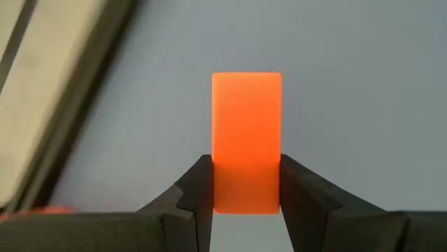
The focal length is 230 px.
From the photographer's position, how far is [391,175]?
15.9 centimetres

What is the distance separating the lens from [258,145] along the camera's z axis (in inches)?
3.77

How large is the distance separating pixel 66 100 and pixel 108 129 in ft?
0.123

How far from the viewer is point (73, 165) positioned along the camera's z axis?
7.81 inches

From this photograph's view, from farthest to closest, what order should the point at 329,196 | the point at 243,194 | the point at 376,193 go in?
the point at 376,193 → the point at 243,194 → the point at 329,196

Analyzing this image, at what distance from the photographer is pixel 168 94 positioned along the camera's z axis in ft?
0.596

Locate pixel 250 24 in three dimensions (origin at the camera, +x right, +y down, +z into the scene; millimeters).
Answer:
(20, -75, 169)

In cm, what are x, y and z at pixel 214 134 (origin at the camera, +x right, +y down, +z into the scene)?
(-0.4, 0.4, 9.8)

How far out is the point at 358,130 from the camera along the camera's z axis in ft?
0.529

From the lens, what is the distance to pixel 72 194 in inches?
7.89

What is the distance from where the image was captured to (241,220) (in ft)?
0.584

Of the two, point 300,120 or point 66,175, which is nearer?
point 300,120

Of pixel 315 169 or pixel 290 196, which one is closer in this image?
pixel 290 196

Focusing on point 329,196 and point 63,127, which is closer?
point 329,196

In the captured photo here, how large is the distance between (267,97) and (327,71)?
3.61 inches

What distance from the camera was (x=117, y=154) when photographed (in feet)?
0.628

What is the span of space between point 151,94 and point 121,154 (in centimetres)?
5.7

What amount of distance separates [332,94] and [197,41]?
0.108 meters

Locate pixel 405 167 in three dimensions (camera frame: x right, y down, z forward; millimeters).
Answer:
(129, 29, 158)

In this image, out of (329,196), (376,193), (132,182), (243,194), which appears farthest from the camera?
(132,182)

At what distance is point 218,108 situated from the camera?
0.097 metres

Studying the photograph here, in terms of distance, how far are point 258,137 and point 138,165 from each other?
0.425 feet

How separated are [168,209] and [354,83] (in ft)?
0.512
